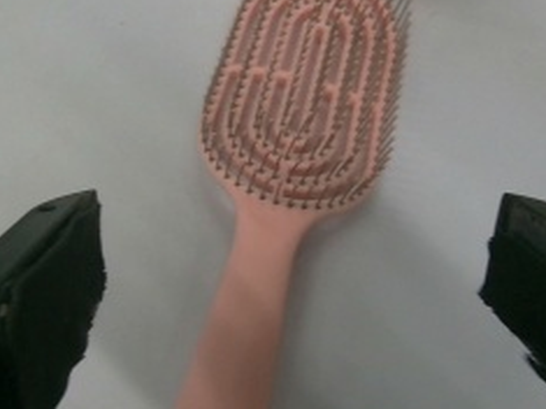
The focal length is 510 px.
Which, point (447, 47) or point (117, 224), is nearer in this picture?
point (117, 224)

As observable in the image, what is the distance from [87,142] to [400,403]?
145 millimetres

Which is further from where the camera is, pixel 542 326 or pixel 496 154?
pixel 496 154

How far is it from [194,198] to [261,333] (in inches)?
2.33

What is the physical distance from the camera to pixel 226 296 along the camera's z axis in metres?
0.16

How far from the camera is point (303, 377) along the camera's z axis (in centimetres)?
16.9

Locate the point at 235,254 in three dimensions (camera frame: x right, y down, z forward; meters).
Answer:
(-0.012, 0.016, 0.162)

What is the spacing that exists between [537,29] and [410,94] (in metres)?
0.08

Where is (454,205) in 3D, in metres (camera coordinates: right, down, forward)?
(0.070, 0.000, 0.201)

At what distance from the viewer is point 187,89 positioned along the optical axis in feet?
0.67

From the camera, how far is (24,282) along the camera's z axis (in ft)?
0.21

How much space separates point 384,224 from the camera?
194 millimetres

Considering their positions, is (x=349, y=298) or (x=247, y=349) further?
(x=349, y=298)

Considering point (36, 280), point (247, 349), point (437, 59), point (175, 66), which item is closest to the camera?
point (36, 280)

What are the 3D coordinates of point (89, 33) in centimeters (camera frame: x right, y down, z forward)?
(-7.7, -7.2, 20.6)

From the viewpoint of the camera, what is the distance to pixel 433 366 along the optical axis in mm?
177

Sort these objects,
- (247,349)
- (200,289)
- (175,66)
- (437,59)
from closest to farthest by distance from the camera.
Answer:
(247,349), (200,289), (175,66), (437,59)

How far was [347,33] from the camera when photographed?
213mm

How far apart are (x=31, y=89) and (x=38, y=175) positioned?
38 mm

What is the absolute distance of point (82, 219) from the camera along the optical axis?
0.08 m

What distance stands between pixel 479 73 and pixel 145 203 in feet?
0.51

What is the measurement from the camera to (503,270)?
9.3cm

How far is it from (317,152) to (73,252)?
12.1 cm
